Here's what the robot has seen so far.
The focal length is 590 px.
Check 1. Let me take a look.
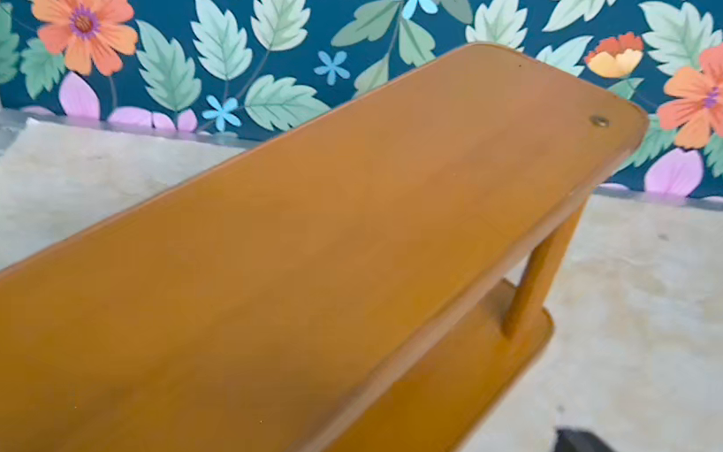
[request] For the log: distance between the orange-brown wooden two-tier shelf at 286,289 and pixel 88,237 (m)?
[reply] Approximately 0.065 m
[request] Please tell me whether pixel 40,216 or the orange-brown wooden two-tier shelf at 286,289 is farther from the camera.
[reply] Pixel 40,216
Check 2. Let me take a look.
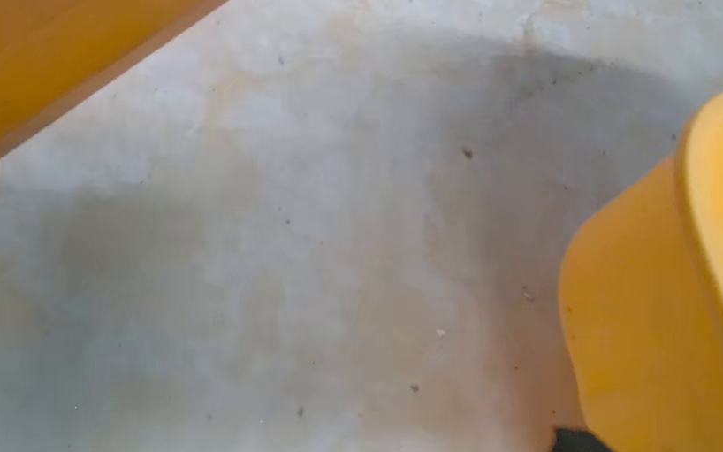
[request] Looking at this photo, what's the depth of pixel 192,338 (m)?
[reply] Approximately 0.208 m
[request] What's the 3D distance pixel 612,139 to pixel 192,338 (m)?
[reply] Approximately 0.232 m
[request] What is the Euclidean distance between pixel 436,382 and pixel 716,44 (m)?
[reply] Approximately 0.296 m
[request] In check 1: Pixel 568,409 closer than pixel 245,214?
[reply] Nope
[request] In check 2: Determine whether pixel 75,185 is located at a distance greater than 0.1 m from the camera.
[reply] Yep
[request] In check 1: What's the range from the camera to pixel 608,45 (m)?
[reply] Approximately 0.442 m
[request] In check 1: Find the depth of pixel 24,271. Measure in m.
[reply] Approximately 0.171 m
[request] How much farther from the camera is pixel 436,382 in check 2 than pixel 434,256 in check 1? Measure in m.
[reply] 0.032 m
